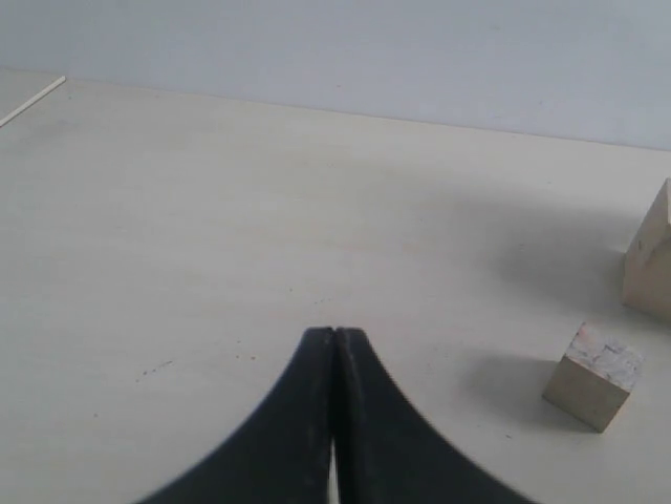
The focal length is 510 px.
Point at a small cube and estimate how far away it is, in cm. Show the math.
Position in the image: (594, 377)
Edge pixels: (572, 415), (615, 342)
Apparent size = sqrt((615 - 572)**2 + (415 - 342)**2) = 85 px
True size ~ 5.1 cm
Depth = focal length * true size / apparent size = 510 * 5.1 / 85 = 30.6 cm
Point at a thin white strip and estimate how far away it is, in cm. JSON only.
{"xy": [59, 81], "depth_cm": 64.4}
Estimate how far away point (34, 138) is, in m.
0.529
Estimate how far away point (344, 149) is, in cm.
57.9
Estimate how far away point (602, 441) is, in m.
0.308
